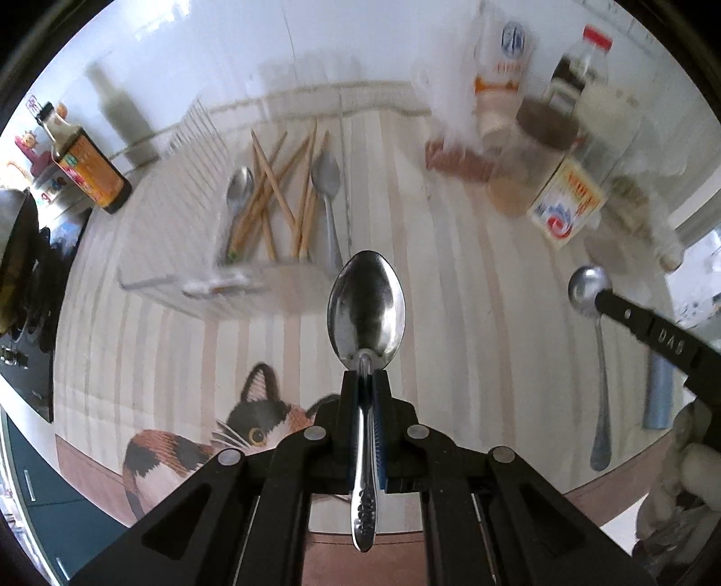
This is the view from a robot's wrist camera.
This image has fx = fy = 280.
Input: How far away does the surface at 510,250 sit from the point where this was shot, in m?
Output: The surface at 510,250 is at a depth of 0.250 metres.
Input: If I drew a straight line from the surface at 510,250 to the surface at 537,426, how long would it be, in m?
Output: Taking depth into account, the surface at 510,250 and the surface at 537,426 are 0.174 metres apart.
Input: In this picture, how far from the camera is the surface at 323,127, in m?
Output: The image puts the surface at 323,127 at a depth of 0.309 metres.
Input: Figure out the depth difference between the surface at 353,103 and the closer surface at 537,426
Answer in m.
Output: The difference in camera distance, the surface at 353,103 minus the surface at 537,426, is 0.106 metres.
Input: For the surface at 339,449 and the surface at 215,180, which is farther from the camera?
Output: Seen from the camera, of the surface at 339,449 and the surface at 215,180 the further one is the surface at 215,180.
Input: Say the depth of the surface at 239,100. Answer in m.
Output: The surface at 239,100 appears at a camera distance of 0.282 metres.
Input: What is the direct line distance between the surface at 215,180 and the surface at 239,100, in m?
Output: Between the surface at 215,180 and the surface at 239,100, the distance is 0.131 metres.
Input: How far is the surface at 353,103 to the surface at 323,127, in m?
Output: In the real scene, the surface at 353,103 and the surface at 323,127 are separated by 0.058 metres, point to point.
